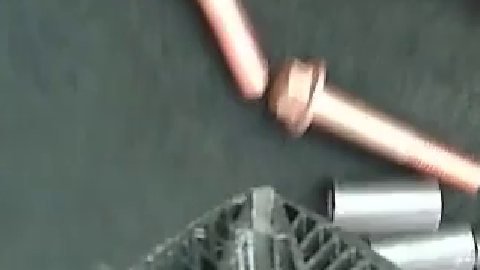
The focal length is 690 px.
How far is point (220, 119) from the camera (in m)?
0.184
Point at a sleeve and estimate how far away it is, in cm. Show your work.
Position in the image: (385, 207)
Edges: (327, 209), (442, 205)
Size in the image = sqrt((442 - 327)^2 + (209 - 205)^2) = 115 px
True size: about 3.4 cm
Distance from the camera = focal length * true size / size in the image = 690 * 3.4 / 115 = 20.4 cm
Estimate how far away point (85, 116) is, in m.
0.176
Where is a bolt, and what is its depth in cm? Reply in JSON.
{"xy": [374, 131], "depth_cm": 19.0}
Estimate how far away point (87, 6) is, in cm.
16.4
